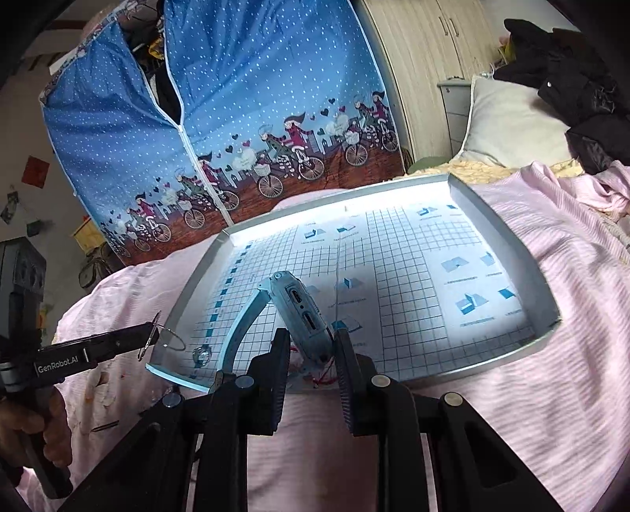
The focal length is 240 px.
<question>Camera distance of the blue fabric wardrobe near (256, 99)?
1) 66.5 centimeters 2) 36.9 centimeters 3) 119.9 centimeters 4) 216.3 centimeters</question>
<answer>1</answer>
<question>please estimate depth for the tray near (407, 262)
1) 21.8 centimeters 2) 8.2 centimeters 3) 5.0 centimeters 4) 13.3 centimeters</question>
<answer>1</answer>
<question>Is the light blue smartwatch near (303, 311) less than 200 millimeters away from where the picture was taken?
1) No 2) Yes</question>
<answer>2</answer>
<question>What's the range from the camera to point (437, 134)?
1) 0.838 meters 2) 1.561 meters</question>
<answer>1</answer>
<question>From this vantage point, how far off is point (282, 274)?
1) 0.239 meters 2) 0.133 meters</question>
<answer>2</answer>
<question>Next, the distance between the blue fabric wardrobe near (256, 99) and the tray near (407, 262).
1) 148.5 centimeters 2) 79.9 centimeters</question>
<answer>2</answer>
